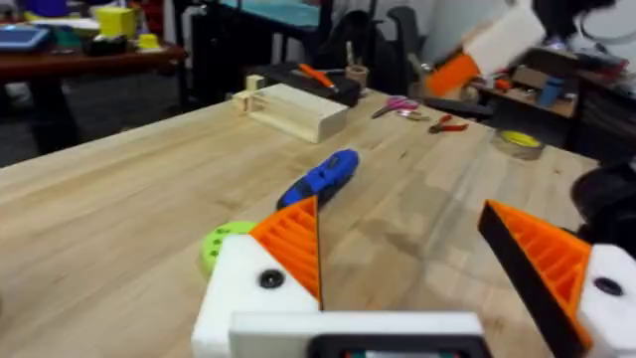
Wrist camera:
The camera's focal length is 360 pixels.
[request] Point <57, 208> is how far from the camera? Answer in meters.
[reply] 0.459 meters
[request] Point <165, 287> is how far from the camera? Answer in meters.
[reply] 0.379 meters
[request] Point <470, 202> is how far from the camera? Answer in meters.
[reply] 0.602 meters
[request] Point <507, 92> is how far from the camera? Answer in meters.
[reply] 1.891 meters
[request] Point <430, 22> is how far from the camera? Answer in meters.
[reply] 2.351 meters
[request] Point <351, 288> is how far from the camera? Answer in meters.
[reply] 0.411 meters
